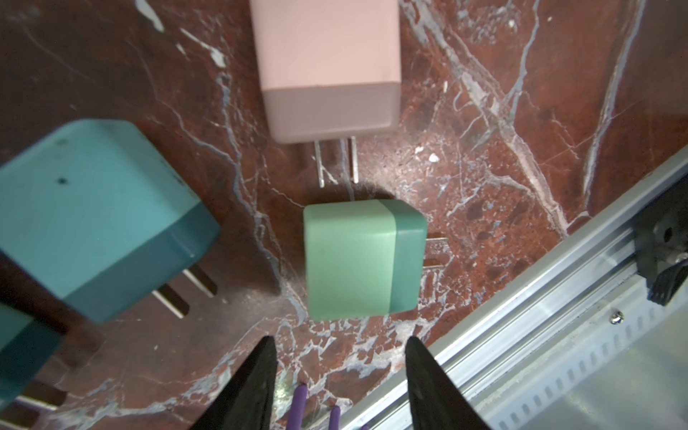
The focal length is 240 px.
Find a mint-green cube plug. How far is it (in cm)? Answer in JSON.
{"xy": [357, 261], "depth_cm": 8.8}
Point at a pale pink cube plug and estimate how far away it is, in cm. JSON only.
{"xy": [327, 67], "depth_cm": 6.7}
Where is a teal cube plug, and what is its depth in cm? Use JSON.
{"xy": [93, 216], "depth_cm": 6.5}
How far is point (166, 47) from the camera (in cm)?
7.8
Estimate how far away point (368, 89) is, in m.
0.07
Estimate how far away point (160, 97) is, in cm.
8.1
